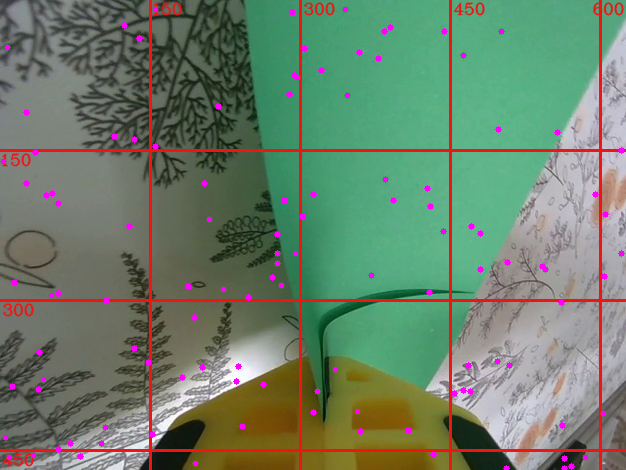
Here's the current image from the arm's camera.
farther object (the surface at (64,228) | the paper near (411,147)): the paper near (411,147)
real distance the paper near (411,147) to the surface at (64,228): 8.2 centimetres
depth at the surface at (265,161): 8.7 centimetres
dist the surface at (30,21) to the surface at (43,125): 1.6 centimetres
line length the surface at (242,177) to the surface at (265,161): 0.7 centimetres
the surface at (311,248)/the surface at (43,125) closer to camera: the surface at (43,125)
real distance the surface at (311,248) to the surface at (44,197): 5.7 centimetres
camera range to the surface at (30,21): 6.0 centimetres
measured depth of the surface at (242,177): 9.0 centimetres
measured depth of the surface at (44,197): 6.8 centimetres
